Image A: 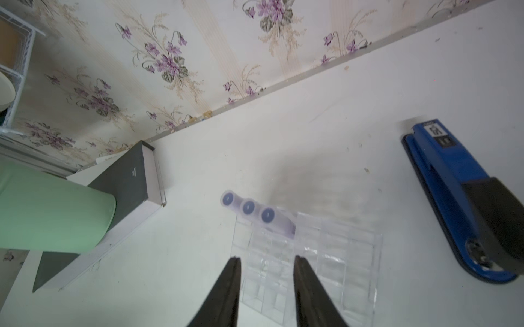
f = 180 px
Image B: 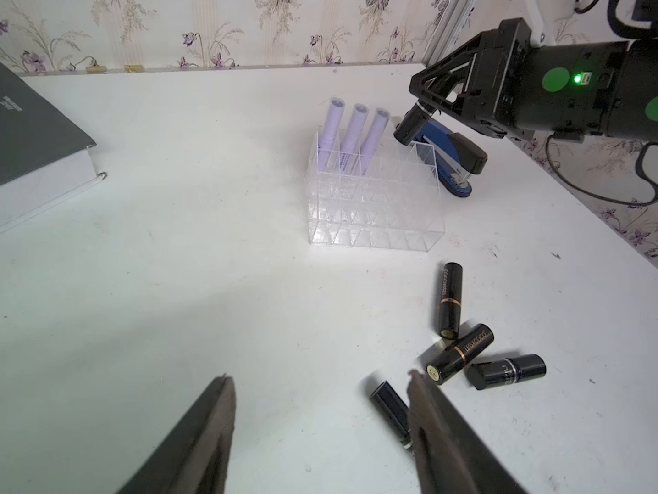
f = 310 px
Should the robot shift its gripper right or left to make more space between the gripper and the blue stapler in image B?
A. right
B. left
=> B.
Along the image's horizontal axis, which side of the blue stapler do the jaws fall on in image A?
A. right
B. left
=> B.
